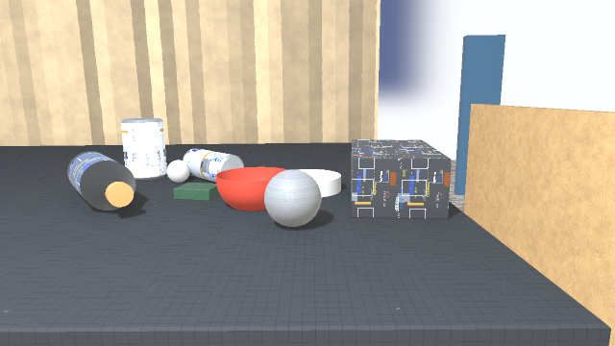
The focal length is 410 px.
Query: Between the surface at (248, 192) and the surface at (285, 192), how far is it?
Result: 9.2 cm.
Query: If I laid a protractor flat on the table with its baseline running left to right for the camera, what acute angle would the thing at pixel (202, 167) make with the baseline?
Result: 47°.
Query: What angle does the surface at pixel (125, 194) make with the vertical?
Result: 0°.
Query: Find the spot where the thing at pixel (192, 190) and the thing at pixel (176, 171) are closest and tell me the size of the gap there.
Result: 6.7 cm.
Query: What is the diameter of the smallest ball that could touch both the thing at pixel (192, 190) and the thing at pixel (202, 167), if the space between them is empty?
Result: 3.5 cm.
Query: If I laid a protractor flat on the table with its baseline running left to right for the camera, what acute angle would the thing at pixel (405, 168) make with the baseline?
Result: 84°.
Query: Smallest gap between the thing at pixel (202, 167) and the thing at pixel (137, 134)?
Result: 3.9 cm.
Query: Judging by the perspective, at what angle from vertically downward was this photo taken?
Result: 79°.
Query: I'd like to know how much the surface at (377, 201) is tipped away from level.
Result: 90°.
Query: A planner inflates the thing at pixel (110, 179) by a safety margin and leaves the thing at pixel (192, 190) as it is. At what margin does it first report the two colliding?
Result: 5.5 cm.
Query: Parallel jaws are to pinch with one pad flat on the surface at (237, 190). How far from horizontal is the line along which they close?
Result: 8°.
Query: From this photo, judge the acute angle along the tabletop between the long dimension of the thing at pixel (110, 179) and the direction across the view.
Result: 53°.
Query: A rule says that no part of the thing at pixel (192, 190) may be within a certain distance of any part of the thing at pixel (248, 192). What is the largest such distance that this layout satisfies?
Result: 2.4 cm.
